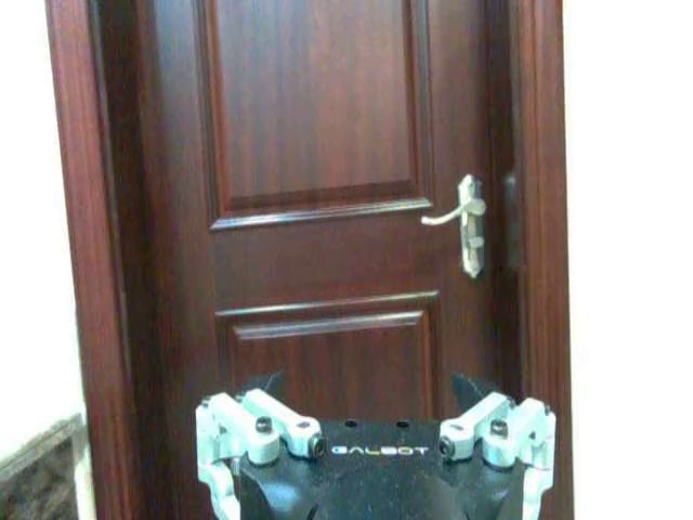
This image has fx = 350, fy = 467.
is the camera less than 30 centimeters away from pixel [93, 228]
no
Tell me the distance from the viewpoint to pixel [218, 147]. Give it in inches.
26.8 inches, roughly.
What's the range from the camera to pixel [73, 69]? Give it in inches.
That's 22.7 inches.
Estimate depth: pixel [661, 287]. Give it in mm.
Depth: 576 millimeters.
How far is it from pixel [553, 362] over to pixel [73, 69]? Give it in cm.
86.4 centimeters
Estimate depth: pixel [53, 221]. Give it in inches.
Roughly 23.5 inches.
